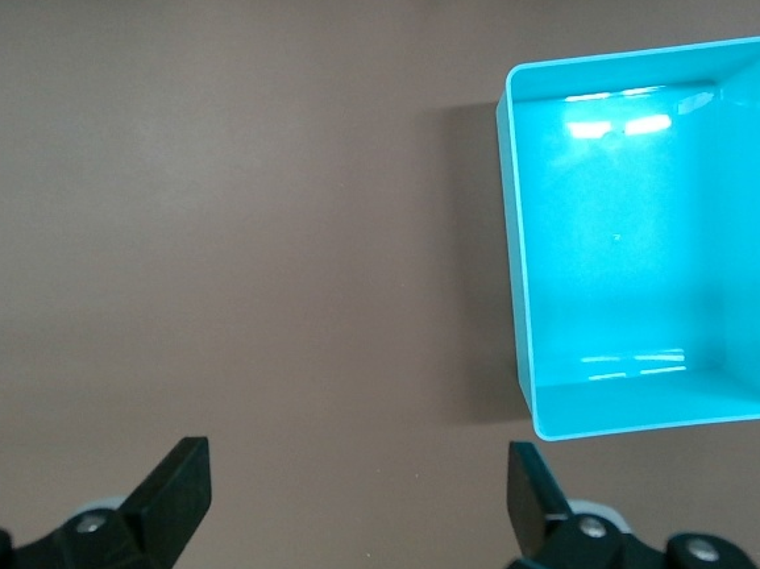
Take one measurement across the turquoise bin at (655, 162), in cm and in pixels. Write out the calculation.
Actual span ≈ 31.8 cm
Opposite edges: (648, 51), (680, 425)
Span in the image = √((680 − 648)² + (425 − 51)²) = 375 px
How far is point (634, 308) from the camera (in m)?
0.530
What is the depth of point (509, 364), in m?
0.540
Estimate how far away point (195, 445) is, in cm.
14.1
